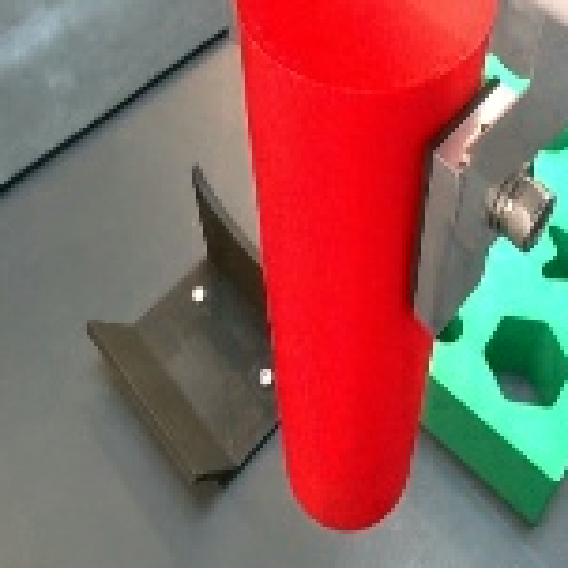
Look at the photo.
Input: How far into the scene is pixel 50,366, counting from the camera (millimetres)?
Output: 433
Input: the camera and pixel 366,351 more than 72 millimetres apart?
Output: Yes
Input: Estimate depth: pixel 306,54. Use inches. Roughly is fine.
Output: 4
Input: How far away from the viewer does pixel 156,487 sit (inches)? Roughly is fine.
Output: 15
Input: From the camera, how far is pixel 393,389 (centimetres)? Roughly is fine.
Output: 16
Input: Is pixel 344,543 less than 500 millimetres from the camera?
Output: Yes
